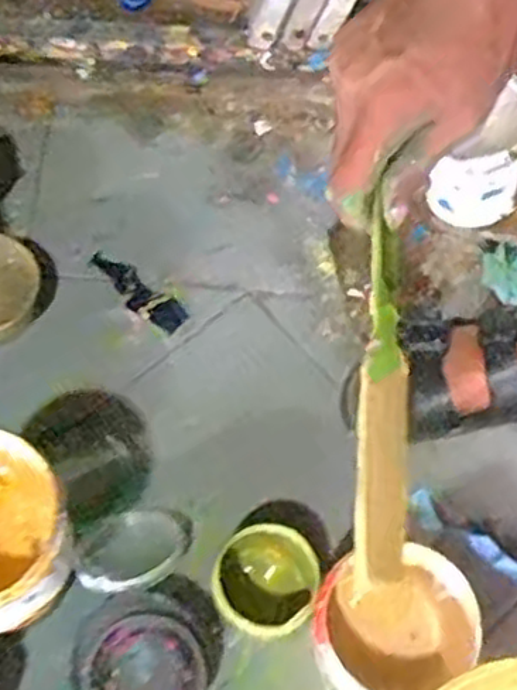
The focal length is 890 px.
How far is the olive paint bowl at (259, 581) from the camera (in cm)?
80.1
